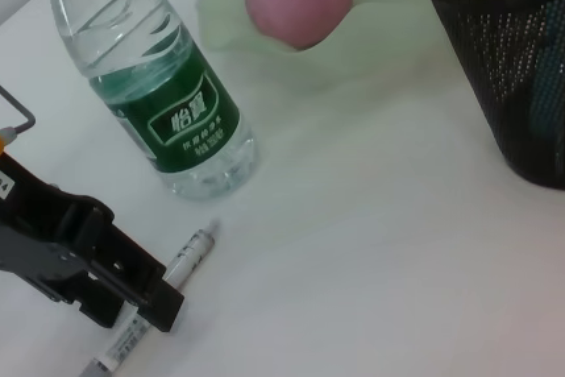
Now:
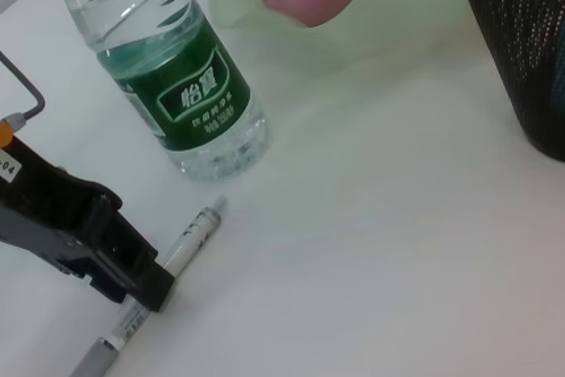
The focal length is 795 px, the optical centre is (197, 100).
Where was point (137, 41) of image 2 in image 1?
[128, 68]
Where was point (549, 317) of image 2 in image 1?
[527, 339]
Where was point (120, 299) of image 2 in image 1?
[110, 324]
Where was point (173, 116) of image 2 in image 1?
[164, 140]
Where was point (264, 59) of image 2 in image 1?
[253, 79]
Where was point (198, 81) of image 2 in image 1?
[188, 105]
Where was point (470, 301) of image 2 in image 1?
[452, 323]
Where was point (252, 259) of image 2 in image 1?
[242, 280]
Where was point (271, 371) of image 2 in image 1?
out of view
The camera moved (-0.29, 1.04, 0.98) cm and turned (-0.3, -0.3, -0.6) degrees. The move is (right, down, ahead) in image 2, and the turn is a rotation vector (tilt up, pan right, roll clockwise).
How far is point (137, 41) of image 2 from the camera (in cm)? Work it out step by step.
In image 1: (128, 68)
Lens distortion: small
Corrected for the turn = (128, 68) rotated by (0.3, 0.3, 0.6) degrees = (133, 63)
Shift in y = 63 - 41 = 22 px
Pixels from centre = 63 - 100 = -37 px
Depth = (focal length * move down - pixels from centre * move ahead) / shift = (795 * 1.04 - (-37) * 0.98) / 22 = (826.8 - (-36.26)) / 22 = 863.06 / 22 = 39.2 cm
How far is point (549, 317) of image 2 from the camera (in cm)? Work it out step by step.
In image 1: (527, 339)
Lens distortion: small
Corrected for the turn = (527, 339) rotated by (0.3, 0.3, 0.6) degrees = (529, 338)
Shift in y = 338 - 317 = 21 px
Pixels from centre = 338 - 100 = 238 px
Depth = (focal length * move down - pixels from centre * move ahead) / shift = (795 * 1.04 - 238 * 0.98) / 21 = (826.8 - 233.24) / 21 = 593.56 / 21 = 28.3 cm
